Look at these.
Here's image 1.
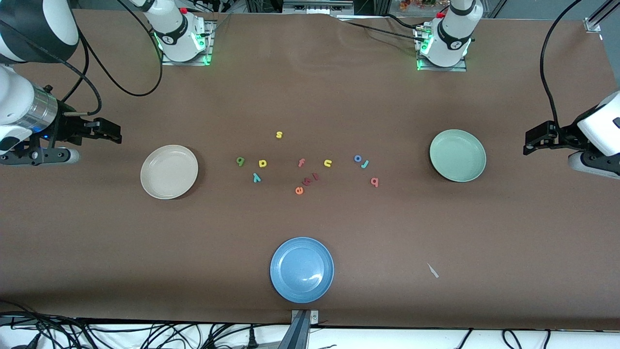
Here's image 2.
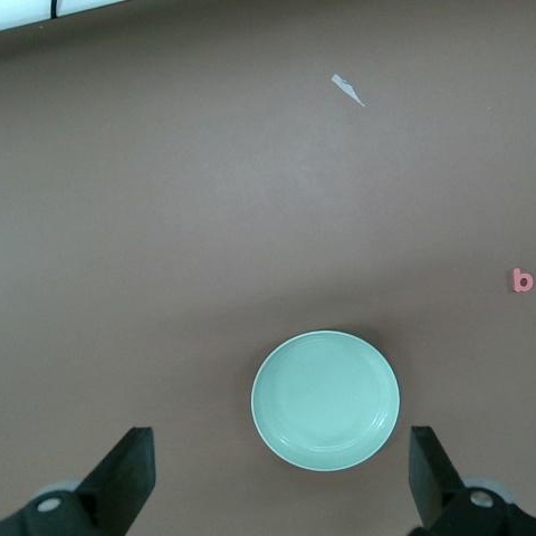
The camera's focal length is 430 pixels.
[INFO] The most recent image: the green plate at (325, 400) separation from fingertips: 44.7cm
